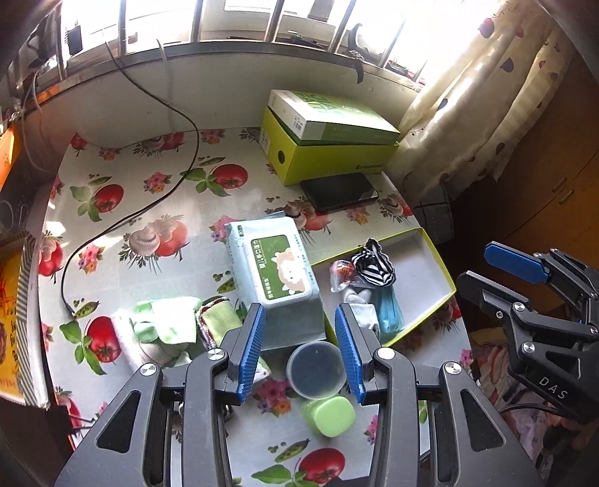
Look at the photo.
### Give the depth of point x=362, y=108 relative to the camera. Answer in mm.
427 mm

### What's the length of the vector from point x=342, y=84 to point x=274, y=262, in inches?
17.6 in

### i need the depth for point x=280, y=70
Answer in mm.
358 mm

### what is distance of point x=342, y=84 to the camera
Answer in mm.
422 mm

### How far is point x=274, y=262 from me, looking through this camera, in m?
0.272 m

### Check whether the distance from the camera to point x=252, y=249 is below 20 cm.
no

